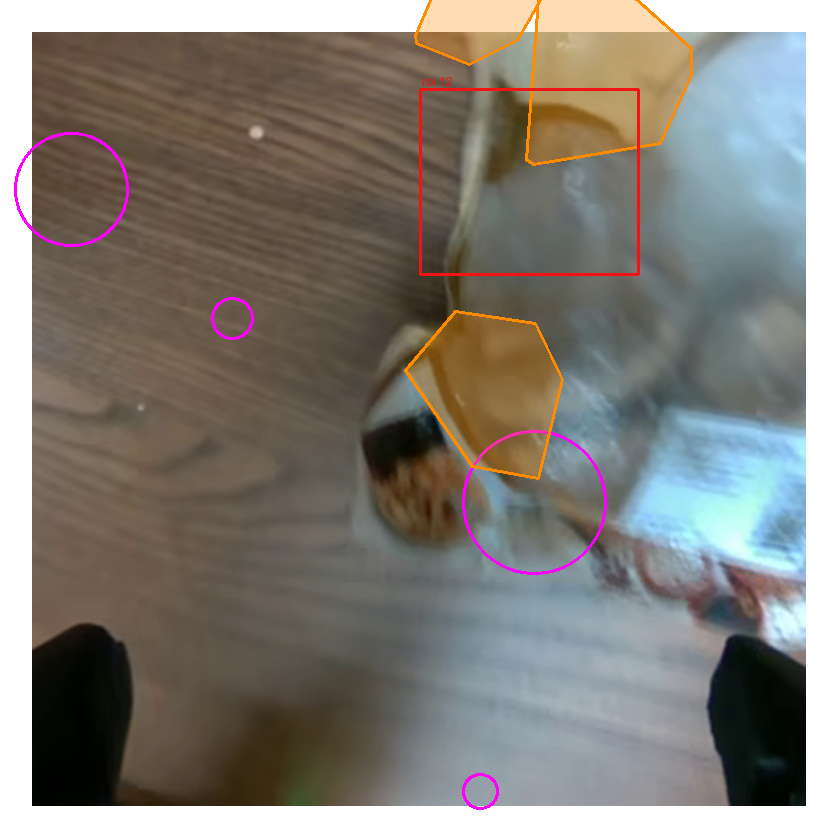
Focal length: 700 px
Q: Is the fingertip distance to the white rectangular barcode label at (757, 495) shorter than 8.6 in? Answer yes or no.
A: yes
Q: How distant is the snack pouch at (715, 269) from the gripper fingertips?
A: 5.2 in
